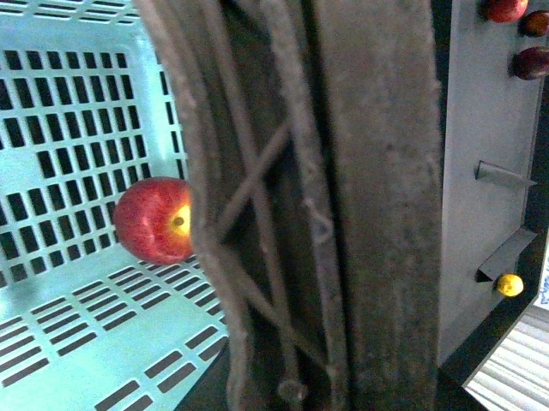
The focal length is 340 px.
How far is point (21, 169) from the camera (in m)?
0.250
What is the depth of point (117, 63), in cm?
28.0
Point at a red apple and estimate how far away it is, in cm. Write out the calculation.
Position in the image: (155, 220)
Opposite edges: (149, 178), (153, 263)
Span in the image = √((153 − 149)² + (263 − 178)²) = 85 px
Physical span ≈ 6.7 cm
Depth = focal length × physical span / span in the image = 340 × 6.7 / 85 = 26.8 cm
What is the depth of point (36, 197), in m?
0.258
